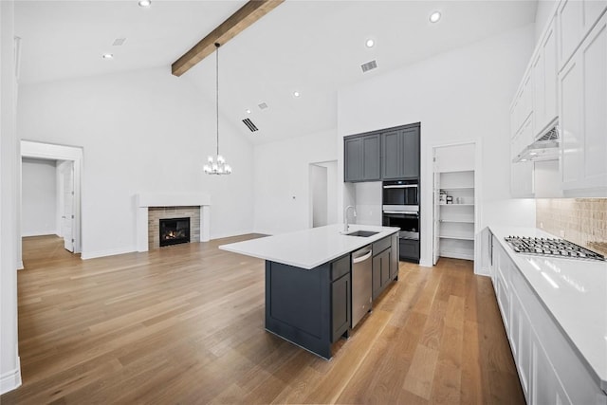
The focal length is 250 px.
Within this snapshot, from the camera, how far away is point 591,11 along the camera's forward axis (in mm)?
1329

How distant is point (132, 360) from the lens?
6.59ft

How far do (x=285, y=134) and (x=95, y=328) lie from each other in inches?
261

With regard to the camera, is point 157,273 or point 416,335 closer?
point 416,335

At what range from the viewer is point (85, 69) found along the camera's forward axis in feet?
15.8

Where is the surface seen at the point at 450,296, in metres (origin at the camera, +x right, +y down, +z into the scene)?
(1.96, 1.25, 3.27)

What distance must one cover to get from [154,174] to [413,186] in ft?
20.2

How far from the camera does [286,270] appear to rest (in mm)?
2246

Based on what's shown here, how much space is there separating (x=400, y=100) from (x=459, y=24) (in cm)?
138

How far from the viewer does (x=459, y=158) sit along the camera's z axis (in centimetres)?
486

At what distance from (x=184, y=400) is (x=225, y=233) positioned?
671 cm

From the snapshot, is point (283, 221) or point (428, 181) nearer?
point (428, 181)

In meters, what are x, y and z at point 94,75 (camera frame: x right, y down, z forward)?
(-4.44, -2.70, 5.23)

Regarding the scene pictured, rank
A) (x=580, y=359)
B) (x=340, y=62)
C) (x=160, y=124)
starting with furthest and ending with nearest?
(x=160, y=124) → (x=340, y=62) → (x=580, y=359)

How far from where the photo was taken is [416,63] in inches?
184

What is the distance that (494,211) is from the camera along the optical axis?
404 cm

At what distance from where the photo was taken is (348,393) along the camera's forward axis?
5.46ft

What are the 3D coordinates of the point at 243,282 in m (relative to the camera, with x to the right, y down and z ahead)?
(-0.94, 1.24, 3.85)

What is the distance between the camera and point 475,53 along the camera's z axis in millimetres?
4129

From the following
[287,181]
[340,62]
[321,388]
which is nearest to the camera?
[321,388]

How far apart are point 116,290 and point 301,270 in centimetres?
305

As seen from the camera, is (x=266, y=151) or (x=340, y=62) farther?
(x=266, y=151)

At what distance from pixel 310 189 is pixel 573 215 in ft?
19.1
